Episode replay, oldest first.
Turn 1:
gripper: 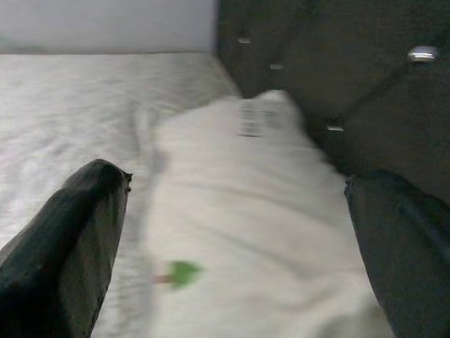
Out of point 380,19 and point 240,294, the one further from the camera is point 380,19.
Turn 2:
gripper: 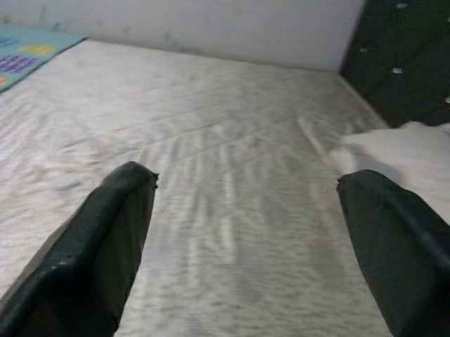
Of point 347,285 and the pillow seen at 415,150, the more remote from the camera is the pillow seen at 415,150.
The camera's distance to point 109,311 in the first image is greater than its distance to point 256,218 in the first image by 68 mm.
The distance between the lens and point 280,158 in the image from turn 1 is 477 mm.
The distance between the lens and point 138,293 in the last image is 407 mm.
